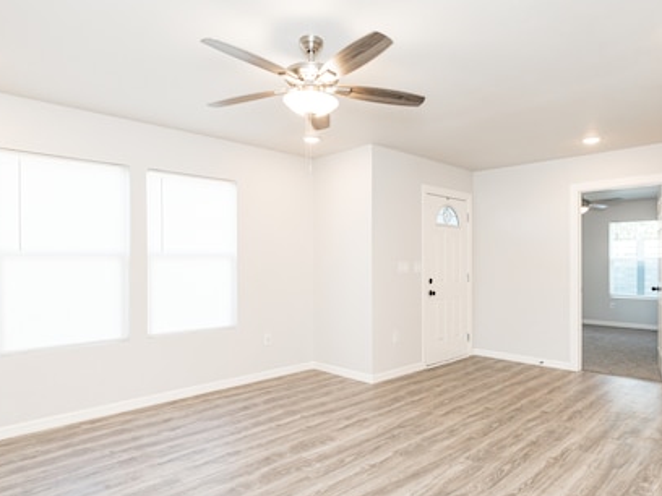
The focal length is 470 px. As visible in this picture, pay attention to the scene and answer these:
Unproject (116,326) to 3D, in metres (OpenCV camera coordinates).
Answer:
(-1.89, 0.70, 4.13)

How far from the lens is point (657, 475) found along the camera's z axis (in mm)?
2760

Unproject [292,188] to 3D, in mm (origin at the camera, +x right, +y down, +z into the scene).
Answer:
(-441, -682, 5472)

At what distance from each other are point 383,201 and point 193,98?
2.28 m

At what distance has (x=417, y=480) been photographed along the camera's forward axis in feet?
8.97

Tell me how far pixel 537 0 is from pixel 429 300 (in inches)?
152

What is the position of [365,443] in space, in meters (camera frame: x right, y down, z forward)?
(0.25, 1.41, 3.30)

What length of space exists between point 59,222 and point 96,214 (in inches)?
11.6

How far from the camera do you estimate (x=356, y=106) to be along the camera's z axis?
12.4ft

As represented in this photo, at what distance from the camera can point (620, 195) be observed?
8.05m

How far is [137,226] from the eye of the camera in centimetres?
425

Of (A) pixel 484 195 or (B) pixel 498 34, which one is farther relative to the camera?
(A) pixel 484 195

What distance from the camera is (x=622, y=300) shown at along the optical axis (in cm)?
876

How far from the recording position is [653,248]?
8.40 meters

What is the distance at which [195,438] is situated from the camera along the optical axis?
3429 mm

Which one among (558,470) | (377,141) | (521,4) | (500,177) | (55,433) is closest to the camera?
(521,4)

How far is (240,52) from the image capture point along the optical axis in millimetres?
2160

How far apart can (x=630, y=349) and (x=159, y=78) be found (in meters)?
6.97

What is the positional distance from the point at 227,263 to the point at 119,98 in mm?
1915

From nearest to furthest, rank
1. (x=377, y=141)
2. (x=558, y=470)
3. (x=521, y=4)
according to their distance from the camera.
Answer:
(x=521, y=4)
(x=558, y=470)
(x=377, y=141)

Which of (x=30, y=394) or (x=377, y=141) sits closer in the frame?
(x=30, y=394)

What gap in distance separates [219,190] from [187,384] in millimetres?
1983

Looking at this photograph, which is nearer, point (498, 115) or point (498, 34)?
point (498, 34)
